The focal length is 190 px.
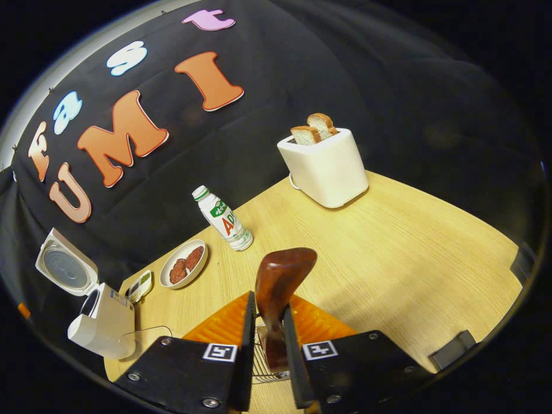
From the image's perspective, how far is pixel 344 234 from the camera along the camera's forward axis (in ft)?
1.07

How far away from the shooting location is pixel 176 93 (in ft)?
1.58

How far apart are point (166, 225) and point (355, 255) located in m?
0.72

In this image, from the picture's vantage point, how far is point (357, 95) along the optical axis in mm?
626

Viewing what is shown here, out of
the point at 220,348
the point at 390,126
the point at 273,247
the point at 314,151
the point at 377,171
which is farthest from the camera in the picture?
the point at 377,171

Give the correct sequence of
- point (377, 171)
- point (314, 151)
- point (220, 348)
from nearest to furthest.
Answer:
1. point (220, 348)
2. point (314, 151)
3. point (377, 171)

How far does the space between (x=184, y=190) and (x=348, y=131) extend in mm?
594

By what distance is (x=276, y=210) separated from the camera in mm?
525

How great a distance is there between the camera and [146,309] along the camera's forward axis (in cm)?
39.5

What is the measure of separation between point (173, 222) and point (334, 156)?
0.67 metres

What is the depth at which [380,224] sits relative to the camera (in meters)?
0.30

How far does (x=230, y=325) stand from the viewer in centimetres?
8.9

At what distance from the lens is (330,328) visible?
0.279ft

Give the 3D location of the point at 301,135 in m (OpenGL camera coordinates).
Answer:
(0.054, 0.169, -0.366)

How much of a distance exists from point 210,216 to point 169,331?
335 mm

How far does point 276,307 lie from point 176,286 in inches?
17.47

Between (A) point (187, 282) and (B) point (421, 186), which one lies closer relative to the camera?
(A) point (187, 282)

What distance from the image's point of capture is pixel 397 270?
210mm

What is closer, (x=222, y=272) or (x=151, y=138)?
(x=222, y=272)

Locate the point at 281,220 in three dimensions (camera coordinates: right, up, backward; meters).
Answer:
(0.013, -0.039, -0.469)

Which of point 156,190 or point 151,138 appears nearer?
point 151,138

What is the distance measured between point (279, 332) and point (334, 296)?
0.504 feet

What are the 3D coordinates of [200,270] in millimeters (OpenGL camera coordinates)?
(-200, -196, -452)
